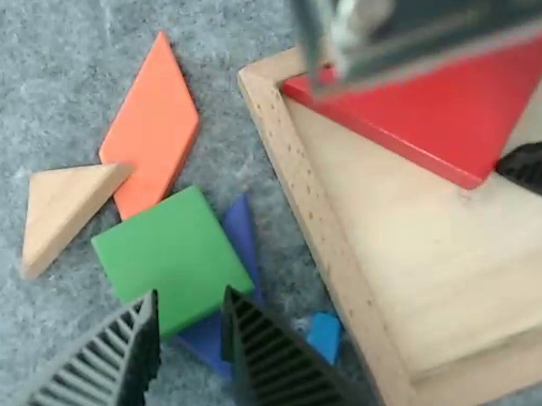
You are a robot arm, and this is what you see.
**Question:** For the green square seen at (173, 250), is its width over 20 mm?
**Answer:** yes

